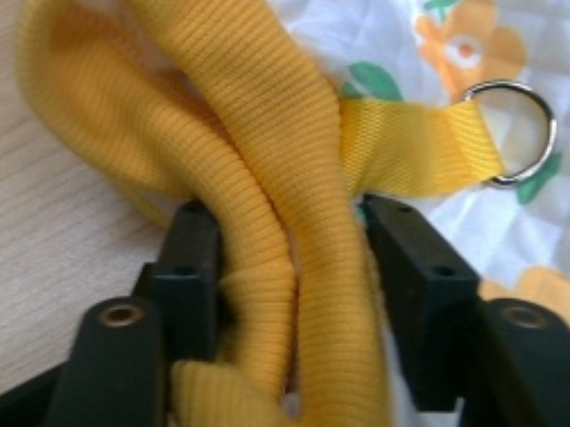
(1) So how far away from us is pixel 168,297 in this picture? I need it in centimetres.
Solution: 6.8 cm
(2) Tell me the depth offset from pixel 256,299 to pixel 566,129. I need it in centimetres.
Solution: 3.3 cm
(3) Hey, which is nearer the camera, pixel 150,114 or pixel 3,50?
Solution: Pixel 150,114
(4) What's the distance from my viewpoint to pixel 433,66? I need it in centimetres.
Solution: 12.3 cm
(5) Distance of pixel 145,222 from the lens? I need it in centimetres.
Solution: 11.2 cm
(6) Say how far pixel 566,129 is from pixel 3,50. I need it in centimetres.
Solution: 14.1 cm
